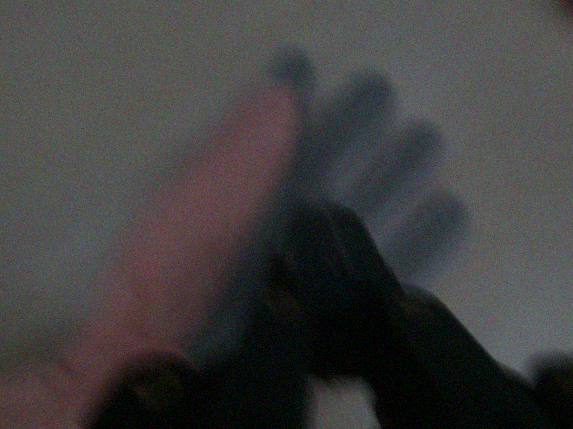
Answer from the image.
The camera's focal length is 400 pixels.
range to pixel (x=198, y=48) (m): 0.220
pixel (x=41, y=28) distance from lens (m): 0.219
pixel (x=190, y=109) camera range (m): 0.208
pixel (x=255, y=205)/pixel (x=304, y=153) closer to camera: pixel (x=255, y=205)
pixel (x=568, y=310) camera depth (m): 0.183
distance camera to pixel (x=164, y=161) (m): 0.198
